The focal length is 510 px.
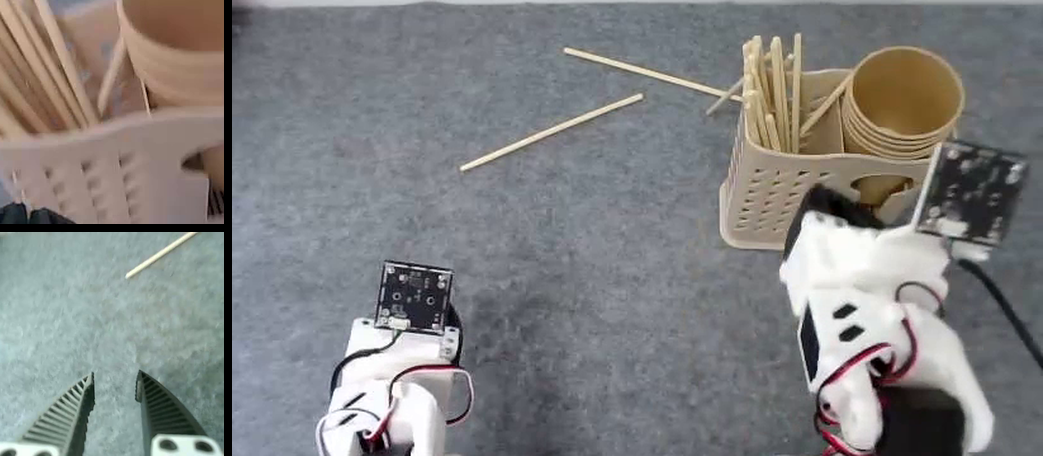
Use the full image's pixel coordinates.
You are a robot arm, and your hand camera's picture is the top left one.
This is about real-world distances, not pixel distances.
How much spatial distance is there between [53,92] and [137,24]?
1.89 inches

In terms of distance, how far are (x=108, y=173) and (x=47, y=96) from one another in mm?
45

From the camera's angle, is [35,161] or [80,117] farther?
[80,117]

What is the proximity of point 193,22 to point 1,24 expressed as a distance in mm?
87

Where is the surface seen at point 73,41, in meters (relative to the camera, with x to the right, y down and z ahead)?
(-0.019, -0.034, 0.250)

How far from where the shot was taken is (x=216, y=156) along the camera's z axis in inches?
9.24

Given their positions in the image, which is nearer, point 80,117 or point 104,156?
point 104,156

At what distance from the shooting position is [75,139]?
0.646 feet

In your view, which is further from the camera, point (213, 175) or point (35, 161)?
point (213, 175)

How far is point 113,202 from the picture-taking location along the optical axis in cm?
24.5

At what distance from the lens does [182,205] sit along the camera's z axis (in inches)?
10.05

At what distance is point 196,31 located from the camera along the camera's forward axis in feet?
0.793

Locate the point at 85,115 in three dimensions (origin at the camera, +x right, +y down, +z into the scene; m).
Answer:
(-0.012, 0.002, 0.239)

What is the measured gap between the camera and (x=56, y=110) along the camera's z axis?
23.5cm

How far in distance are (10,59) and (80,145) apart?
54 millimetres

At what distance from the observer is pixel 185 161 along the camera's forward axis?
233 mm

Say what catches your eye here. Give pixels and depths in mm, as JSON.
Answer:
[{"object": "beige basket", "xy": [150, 181], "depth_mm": 232}]

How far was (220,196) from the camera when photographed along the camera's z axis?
267mm
